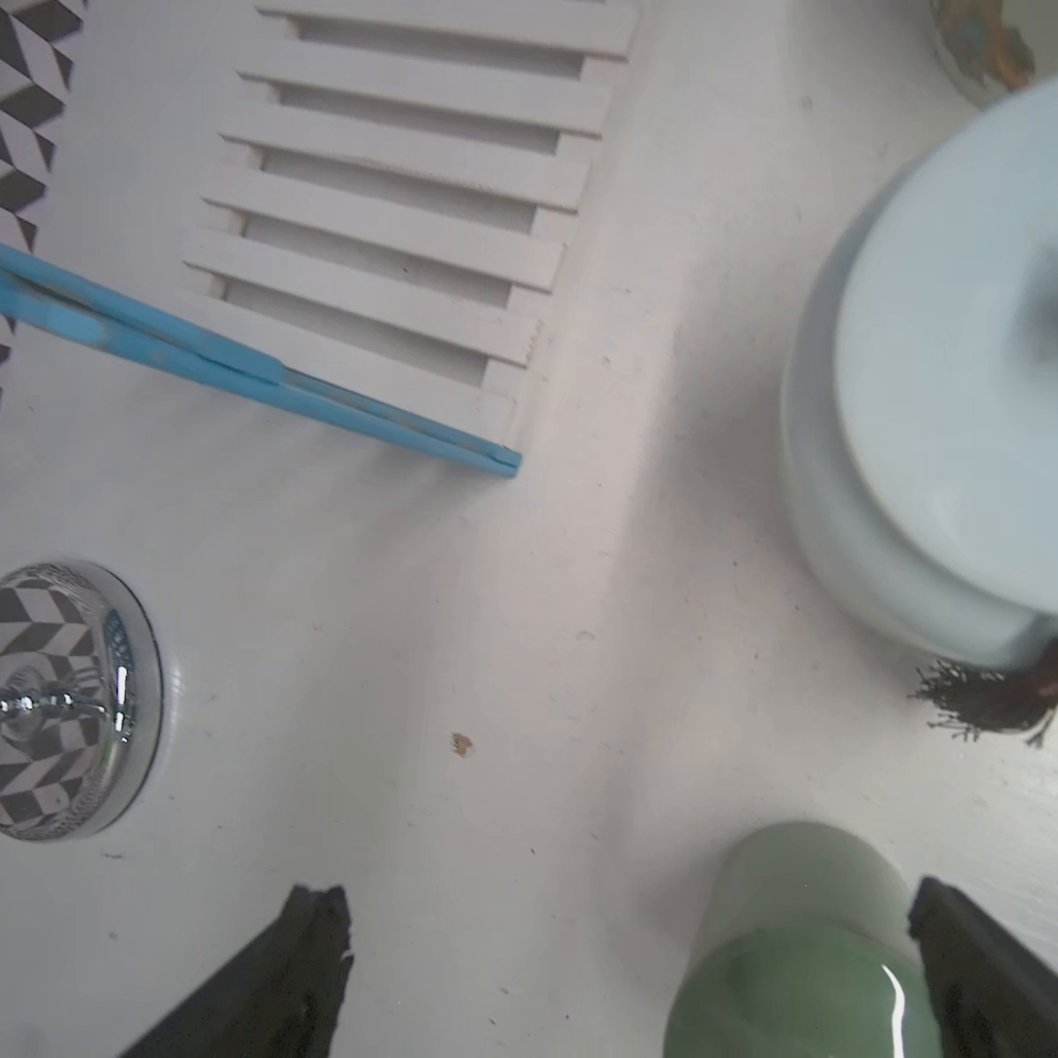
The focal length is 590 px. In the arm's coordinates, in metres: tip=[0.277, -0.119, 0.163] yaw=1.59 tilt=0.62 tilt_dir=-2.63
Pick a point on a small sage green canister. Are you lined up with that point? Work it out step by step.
Small sage green canister: at (1003, 41)
Where the gripper would land if it went straight down: (721, 728)
Offset right in the picture: about 0.099 m
Offset up in the picture: about 0.224 m
Picture right, in the arm's axes = (cos(yaw), sin(yaw)) = (cos(1.59), sin(1.59)) = (-0.019, 1.000)
Picture up, in the arm's axes = (-sin(yaw), cos(yaw)) = (-1.000, -0.019)
Move = offset right * picture right + offset up * picture up = 0.099 * (-0.019, 1.000) + 0.224 * (-1.000, -0.019) = (-0.226, 0.095) m
New position = tip + move = (0.277, -0.119) + (-0.226, 0.095) = (0.051, -0.024) m
Length of the move = sqrt((-0.226)^2 + 0.095^2) = 0.245 m
Lined up (within 0.02 m)? 0.245 >= 0.02, so no
